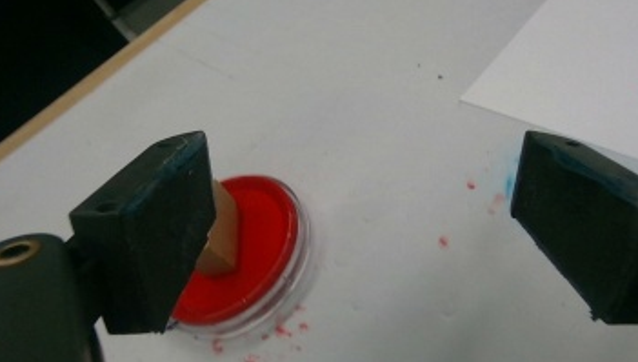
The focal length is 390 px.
The estimated depth of point (331, 237) from the camera is eighteen centimetres.
distance from point (55, 60) to point (235, 330) is roughly one hundred seventy-seven centimetres
The 3D distance between point (362, 224) and point (19, 251) comes to thirteen centimetres.
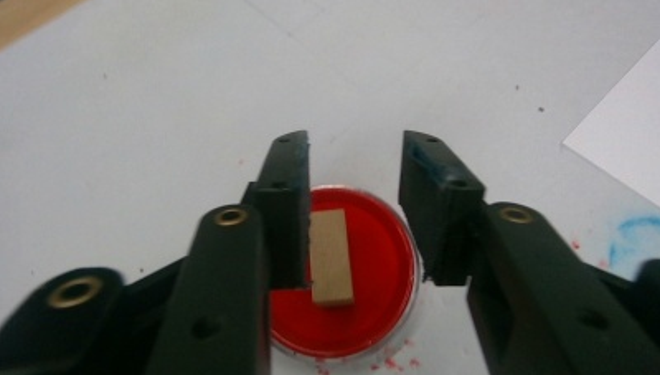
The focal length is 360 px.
The estimated depth of the small pale wooden stamp block near (330, 256) from the camera is fourteen centimetres.
distance from point (314, 357) to the small pale wooden stamp block near (330, 256) is roughly four centimetres
The 3D distance between point (459, 53) and point (208, 7) comes to eighteen centimetres.
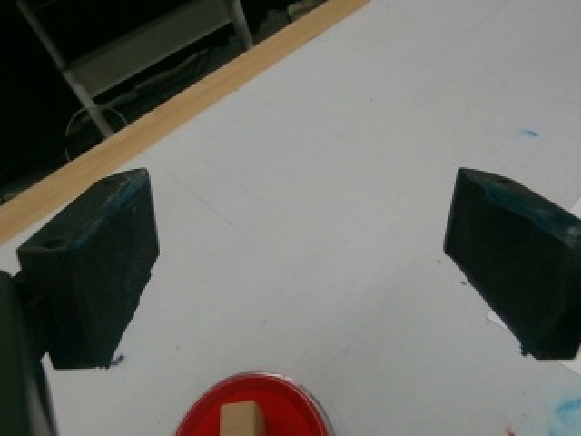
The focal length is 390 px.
The estimated depth of point (373, 128) from the camera is thirty-three centimetres.
distance from point (340, 68) to point (244, 26) is roughly one hundred fifty-two centimetres
The 3D distance between point (42, 118) and point (51, 324) comes to one hundred seventy-seven centimetres.
